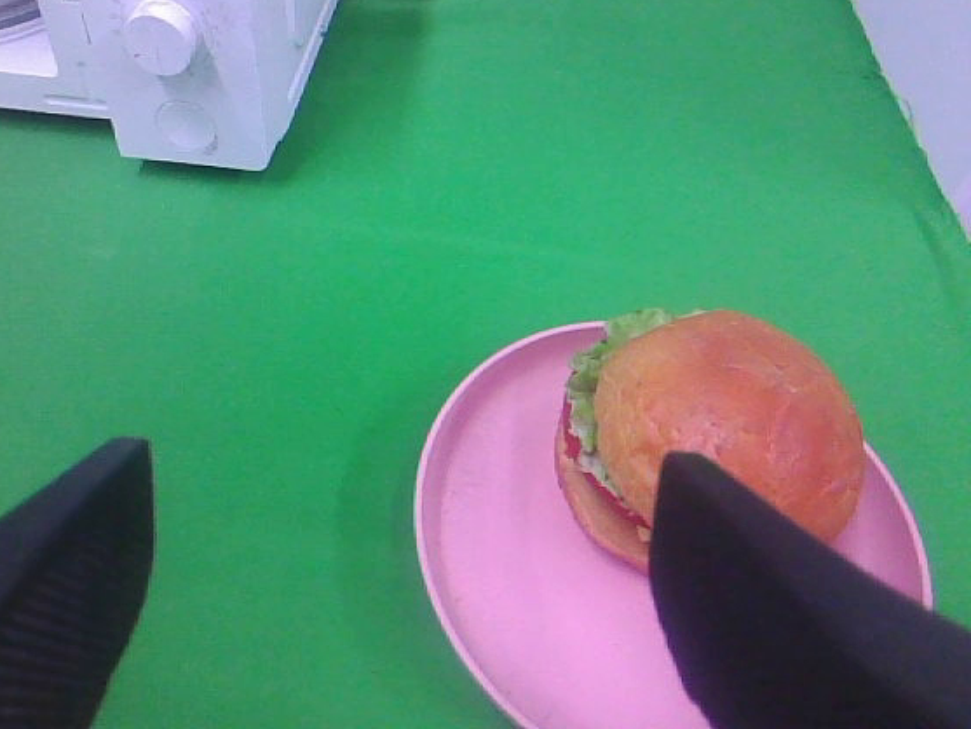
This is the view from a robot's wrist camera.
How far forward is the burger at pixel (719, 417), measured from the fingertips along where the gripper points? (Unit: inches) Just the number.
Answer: 6.5
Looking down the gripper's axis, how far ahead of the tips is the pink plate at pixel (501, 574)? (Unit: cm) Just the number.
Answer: 19.1
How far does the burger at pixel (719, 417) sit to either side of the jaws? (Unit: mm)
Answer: right 111
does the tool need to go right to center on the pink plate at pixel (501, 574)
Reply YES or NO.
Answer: YES
